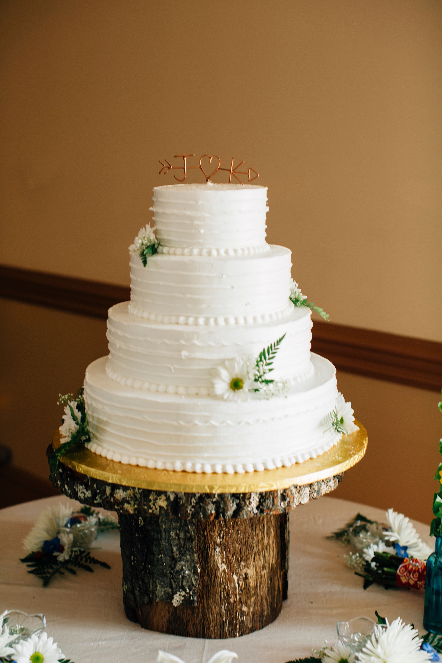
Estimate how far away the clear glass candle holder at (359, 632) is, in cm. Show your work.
Edges: (335, 625), (377, 625)
Real span ≈ 11.9 cm
Apparent span = 377 - 335 = 42 px
Focal length ≈ 660 px
Depth = focal length × real span / apparent span = 660 × 11.9 / 42 = 187.0 cm
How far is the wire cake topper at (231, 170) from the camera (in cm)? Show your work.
Edges: (158, 172), (259, 174)
Real span ≈ 31.5 cm
Apparent span = √((259 - 158)² + (174 - 172)²) = 101 px
Depth = focal length × real span / apparent span = 660 × 31.5 / 101 = 205.8 cm
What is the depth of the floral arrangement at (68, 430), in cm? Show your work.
Edges: (67, 394), (54, 473)
Real span ≈ 25.6 cm
Apparent span = √((67 - 54)² + (473 - 394)²) = 80 px
Depth = focal length × real span / apparent span = 660 × 25.6 / 80 = 211.2 cm
